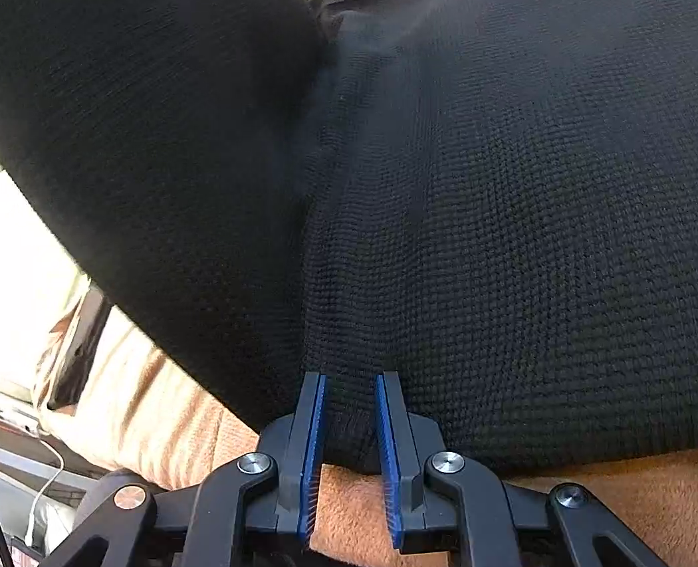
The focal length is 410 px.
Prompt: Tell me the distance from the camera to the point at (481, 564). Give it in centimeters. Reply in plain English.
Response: Relative to the camera, the point at (481, 564) sits at a depth of 5.4 centimeters.

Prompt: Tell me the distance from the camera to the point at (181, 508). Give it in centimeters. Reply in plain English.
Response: Relative to the camera, the point at (181, 508) sits at a depth of 7.3 centimeters.

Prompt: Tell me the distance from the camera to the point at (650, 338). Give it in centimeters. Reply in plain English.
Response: Relative to the camera, the point at (650, 338) sits at a depth of 8.4 centimeters.

